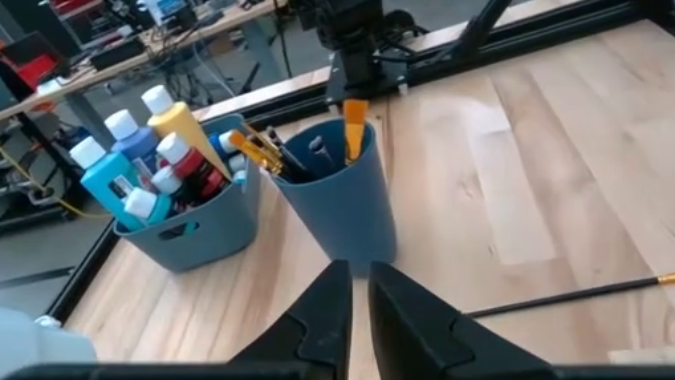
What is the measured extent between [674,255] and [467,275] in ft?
0.451

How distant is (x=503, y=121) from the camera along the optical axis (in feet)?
1.607

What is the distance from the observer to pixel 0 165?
2.468 meters

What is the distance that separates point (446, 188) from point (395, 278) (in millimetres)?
358

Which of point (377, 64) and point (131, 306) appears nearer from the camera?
point (131, 306)

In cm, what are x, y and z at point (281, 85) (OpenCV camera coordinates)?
(-10.7, -19.8, 82.6)

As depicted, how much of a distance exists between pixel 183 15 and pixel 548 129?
6.479 feet

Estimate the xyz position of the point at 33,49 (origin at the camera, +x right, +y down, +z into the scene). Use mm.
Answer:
(-1699, -782, 2349)

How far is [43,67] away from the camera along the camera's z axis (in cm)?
232.5

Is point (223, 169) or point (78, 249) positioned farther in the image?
point (78, 249)

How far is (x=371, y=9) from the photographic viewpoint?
1.901 feet

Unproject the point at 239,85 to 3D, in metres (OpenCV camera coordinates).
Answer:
(-0.778, -0.819, 3.398)

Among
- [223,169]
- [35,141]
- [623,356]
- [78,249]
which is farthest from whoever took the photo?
[35,141]

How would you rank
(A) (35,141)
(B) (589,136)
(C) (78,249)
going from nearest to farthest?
1. (B) (589,136)
2. (C) (78,249)
3. (A) (35,141)

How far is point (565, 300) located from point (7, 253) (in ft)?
10.980

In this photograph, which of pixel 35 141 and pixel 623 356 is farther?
pixel 35 141

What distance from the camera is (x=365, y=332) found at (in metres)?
0.333

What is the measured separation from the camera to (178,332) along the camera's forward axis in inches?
15.91

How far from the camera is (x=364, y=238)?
344 mm

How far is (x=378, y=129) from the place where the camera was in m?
0.572

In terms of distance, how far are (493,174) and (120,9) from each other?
2585mm

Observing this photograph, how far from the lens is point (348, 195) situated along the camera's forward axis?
31.0 centimetres

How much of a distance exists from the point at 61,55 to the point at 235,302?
8.775ft
